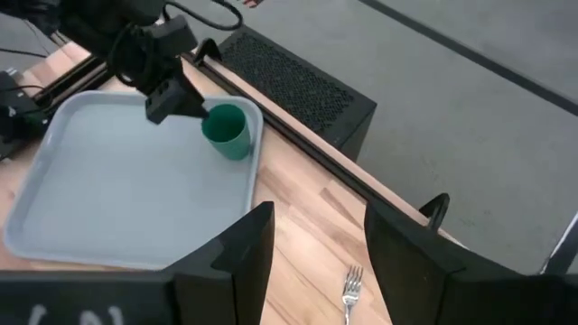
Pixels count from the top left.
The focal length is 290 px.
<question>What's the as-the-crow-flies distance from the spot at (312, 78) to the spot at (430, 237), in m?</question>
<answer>0.984 m or so.</answer>
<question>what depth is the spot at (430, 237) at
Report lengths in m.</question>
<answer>Looks like 0.074 m.</answer>
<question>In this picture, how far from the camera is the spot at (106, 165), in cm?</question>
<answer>Somewhere near 59.8 cm.</answer>
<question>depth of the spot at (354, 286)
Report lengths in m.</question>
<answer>Close to 0.487 m.</answer>
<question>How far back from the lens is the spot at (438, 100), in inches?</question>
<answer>The spot at (438, 100) sits about 64.8 in away.</answer>
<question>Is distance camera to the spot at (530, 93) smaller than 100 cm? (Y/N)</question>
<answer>N</answer>
